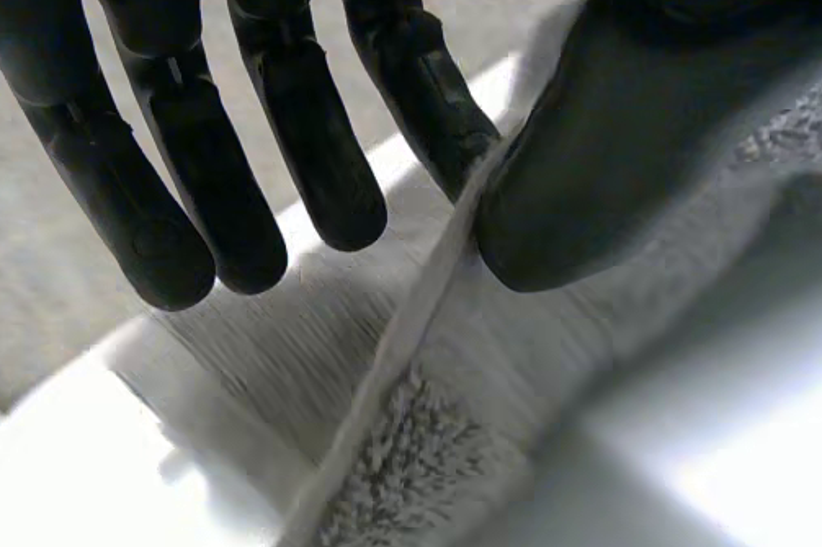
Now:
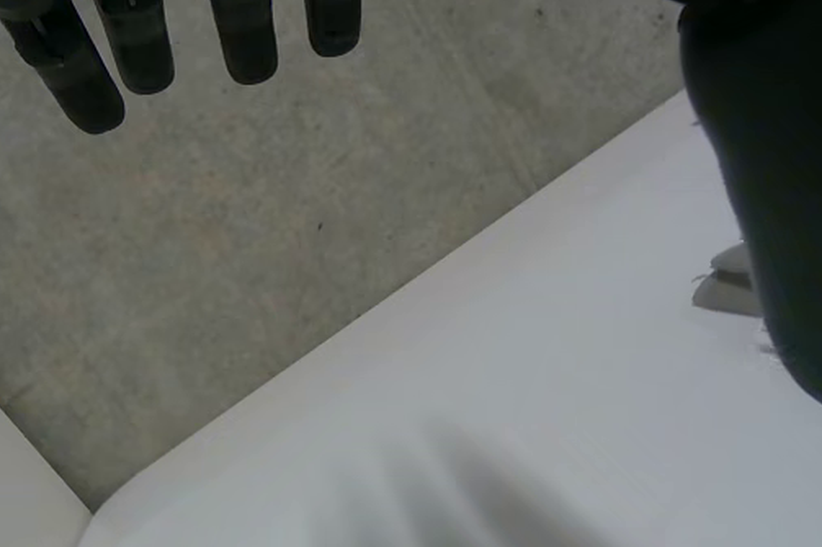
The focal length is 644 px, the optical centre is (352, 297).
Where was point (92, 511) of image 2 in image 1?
[1, 412]
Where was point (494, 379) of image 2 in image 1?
[371, 262]
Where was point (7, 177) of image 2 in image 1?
out of view
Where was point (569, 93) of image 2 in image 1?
[466, 11]
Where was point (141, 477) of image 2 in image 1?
[51, 380]
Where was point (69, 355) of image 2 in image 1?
out of view
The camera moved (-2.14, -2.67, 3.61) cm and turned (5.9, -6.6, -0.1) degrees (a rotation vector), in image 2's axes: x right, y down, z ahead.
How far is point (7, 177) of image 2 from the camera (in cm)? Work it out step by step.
In image 1: out of view, so can't triangulate
Depth by eye ≈ 59.8 cm
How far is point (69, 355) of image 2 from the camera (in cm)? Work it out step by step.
In image 1: out of view, so can't triangulate
Depth by eye ≈ 63.1 cm
